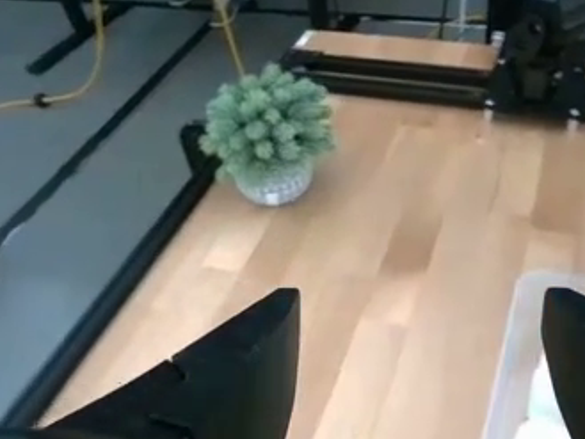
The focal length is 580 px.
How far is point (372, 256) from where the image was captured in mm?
612

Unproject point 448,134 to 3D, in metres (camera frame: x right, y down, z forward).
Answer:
(0.208, -0.113, 0.744)

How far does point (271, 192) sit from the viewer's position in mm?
665

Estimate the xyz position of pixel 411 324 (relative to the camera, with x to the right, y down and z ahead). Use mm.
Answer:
(115, 100, 544)

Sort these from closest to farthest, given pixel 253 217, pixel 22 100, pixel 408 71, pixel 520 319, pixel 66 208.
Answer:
pixel 520 319, pixel 253 217, pixel 408 71, pixel 66 208, pixel 22 100

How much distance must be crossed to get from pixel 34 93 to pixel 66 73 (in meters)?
0.196

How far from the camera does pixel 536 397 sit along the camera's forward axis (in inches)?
16.24

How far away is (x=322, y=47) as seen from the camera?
94.5cm

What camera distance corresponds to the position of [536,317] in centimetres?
52.4

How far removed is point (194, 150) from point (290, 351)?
71.0cm

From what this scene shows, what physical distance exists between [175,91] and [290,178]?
7.427 ft

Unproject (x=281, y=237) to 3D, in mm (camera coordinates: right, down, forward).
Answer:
(-10, 20, 656)

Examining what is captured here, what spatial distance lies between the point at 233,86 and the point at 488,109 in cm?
34.3

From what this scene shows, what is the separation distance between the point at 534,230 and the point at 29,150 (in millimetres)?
2455

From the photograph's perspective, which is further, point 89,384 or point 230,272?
point 230,272

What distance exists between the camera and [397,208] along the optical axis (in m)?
0.658

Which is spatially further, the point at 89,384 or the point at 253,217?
the point at 253,217

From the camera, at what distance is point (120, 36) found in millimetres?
3312

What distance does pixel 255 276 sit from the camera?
2.036ft

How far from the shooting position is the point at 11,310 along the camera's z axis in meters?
1.924

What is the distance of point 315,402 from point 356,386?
0.038 m

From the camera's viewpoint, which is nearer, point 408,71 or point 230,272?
point 230,272

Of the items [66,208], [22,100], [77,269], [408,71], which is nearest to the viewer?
[408,71]
